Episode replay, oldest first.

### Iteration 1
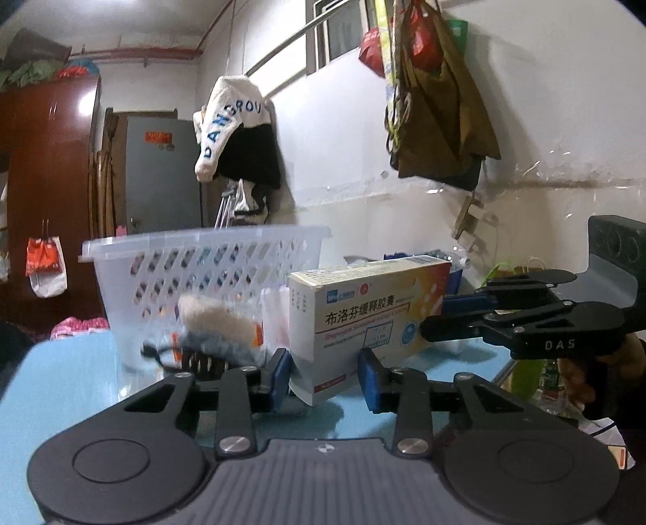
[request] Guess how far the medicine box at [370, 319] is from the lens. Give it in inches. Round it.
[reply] 6 inches
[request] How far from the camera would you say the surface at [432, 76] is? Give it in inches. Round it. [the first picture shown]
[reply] 24 inches

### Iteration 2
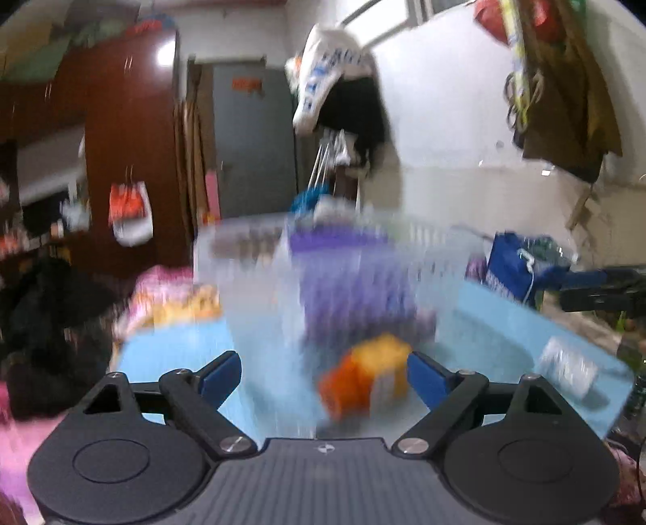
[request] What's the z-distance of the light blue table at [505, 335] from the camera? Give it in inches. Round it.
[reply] 13 inches
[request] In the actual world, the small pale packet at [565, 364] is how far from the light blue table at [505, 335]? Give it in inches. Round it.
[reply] 5 inches
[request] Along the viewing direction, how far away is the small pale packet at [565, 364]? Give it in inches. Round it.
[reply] 9 inches
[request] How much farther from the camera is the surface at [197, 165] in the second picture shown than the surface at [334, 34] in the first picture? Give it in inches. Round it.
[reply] 47 inches
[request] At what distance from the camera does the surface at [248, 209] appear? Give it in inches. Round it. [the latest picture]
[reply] 104 inches
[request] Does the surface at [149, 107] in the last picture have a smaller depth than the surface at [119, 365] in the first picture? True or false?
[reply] False
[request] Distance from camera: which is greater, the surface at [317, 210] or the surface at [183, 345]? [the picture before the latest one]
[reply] The surface at [317, 210]
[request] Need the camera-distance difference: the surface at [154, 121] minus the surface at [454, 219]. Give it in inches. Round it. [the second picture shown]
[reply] 27 inches
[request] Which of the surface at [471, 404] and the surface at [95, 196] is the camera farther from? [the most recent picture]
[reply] The surface at [95, 196]
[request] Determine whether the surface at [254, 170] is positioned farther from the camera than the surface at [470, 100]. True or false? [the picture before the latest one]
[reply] True
